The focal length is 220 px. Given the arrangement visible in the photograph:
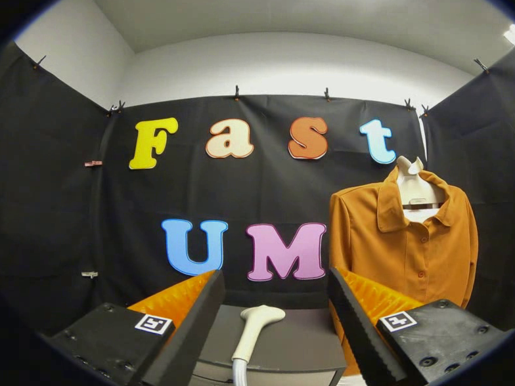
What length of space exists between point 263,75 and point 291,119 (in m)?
0.450

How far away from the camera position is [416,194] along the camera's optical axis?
36.8 centimetres

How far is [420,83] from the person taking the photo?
41.29 inches

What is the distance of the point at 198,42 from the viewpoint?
4.065 feet

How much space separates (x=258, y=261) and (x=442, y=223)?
712 millimetres

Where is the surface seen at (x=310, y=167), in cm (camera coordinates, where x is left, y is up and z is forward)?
(-23.5, 13.1, 92.3)

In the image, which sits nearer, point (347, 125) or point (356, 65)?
point (347, 125)

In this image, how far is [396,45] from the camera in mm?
1117

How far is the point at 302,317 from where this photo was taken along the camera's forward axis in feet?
1.520

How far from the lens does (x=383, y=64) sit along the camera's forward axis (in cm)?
109.5

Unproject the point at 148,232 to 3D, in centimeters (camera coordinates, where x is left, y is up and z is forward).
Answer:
(52.2, -22.0, 92.2)

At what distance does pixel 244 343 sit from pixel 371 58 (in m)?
1.870

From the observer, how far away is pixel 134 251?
913 mm

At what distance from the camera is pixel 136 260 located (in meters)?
0.906

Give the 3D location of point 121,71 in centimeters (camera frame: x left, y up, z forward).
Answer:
(114.9, 110.9, 121.3)

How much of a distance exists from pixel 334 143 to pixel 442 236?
2.376 ft

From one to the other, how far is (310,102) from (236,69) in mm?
564

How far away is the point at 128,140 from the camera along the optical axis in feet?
3.280

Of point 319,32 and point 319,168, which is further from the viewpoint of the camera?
point 319,32

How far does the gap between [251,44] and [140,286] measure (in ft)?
6.153
